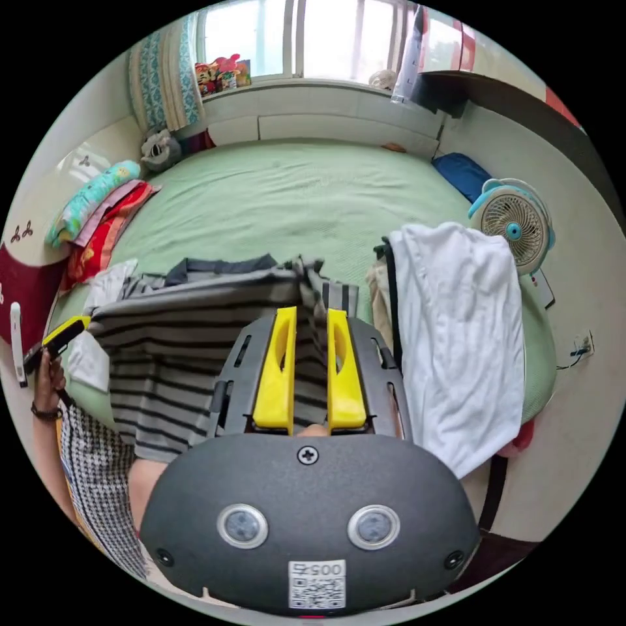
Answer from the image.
> Which is nearer to us in this shot, point <331, 269> or point <463, 386>?
point <463, 386>
> Which is nearer to us in this shot, point <191, 178> or point <471, 276>?
point <471, 276>
> Which is nearer to us in this shot, point <443, 407> or point <473, 343>?
point <443, 407>
> What depth does the camera see point <447, 347> at?
19.2 cm
